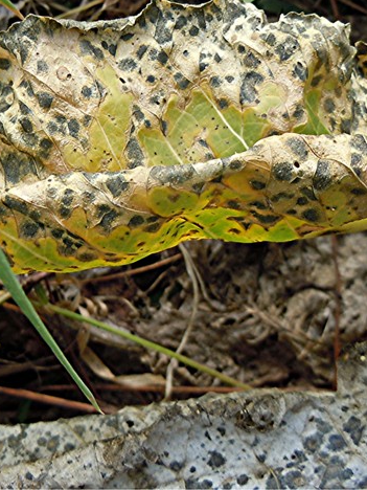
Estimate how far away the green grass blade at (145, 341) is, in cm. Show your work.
Endpoints: (47, 304), (249, 387)
Real span ≈ 12.6 cm
Span in pixels = sqrt((249 - 47)^2 + (387 - 304)^2) = 218 px
Focal length ≈ 720 px
Distance from the camera = focal length * real span / span in pixels = 720 * 12.6 / 218 = 41.6 cm
